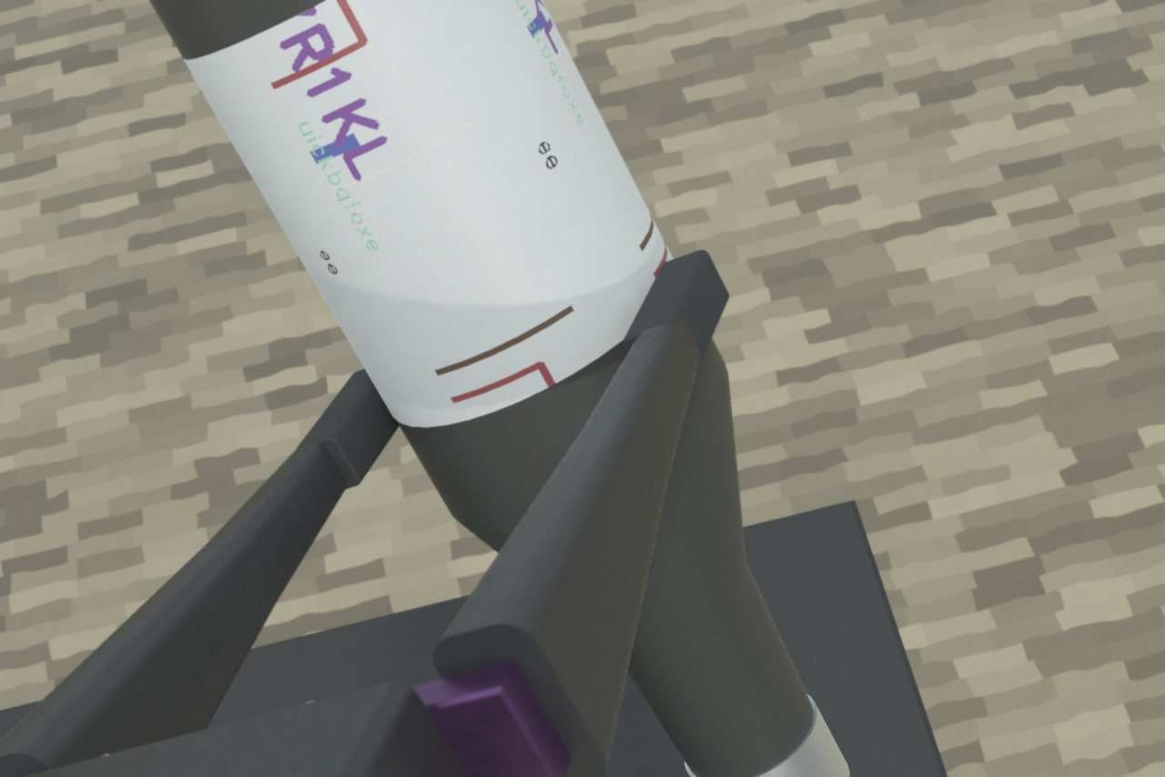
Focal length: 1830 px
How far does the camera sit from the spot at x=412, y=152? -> 0.30 m
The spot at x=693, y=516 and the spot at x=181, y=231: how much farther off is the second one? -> 1.37 m
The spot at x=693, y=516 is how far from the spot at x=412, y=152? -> 0.09 m
